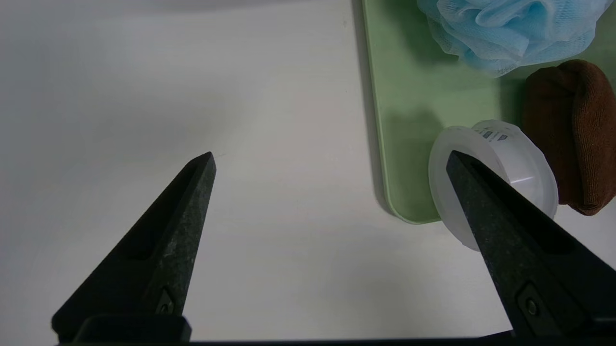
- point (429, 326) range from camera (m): 0.326
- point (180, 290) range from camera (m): 0.085
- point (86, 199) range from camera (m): 0.279
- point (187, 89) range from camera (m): 0.283
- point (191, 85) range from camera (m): 0.283
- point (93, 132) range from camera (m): 0.276
